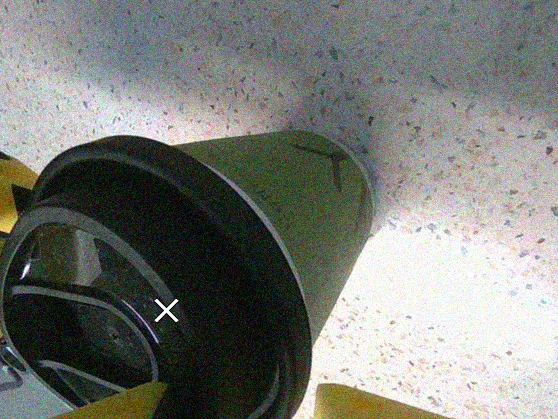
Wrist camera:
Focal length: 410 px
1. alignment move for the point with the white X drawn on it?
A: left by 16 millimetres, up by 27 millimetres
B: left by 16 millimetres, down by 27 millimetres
A
